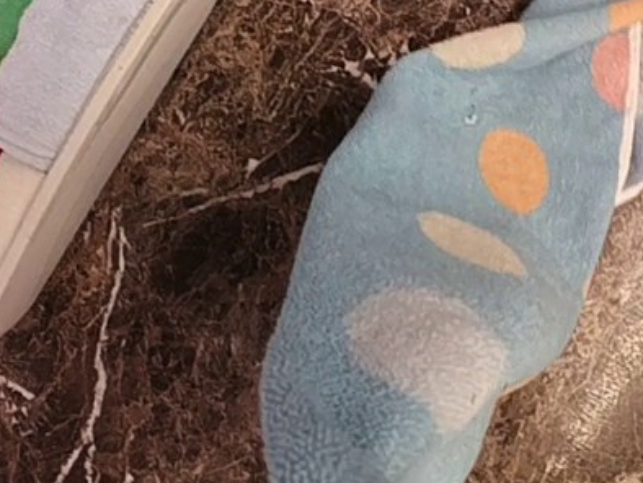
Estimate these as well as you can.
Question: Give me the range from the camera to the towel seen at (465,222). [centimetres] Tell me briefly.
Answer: 24.7 centimetres or so.

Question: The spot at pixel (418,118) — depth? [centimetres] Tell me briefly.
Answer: Around 25.4 centimetres.

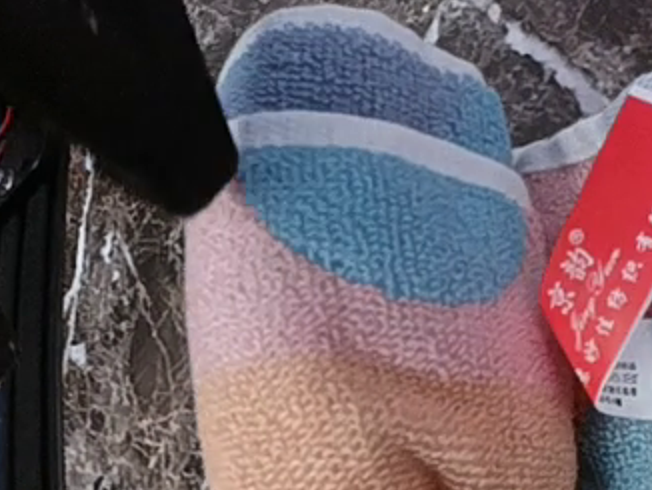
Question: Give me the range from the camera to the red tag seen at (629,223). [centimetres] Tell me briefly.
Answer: 8.2 centimetres or so.

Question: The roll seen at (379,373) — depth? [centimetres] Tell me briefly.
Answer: Around 8.0 centimetres.

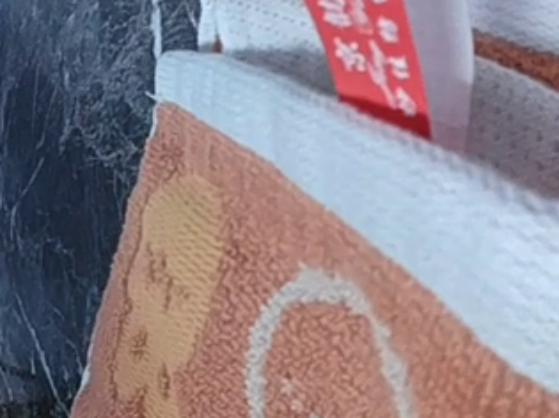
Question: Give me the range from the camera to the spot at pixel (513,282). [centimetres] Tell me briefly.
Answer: 6.4 centimetres or so.

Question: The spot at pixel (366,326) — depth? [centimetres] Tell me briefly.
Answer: Around 8.6 centimetres.

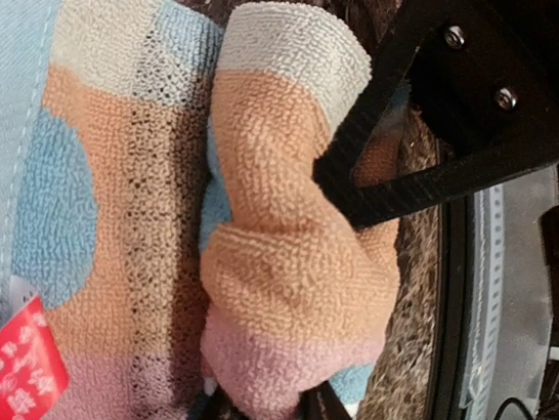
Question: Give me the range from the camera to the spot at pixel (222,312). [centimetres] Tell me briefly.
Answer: 7.7 centimetres or so.

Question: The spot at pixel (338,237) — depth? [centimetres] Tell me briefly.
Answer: Around 7.4 centimetres.

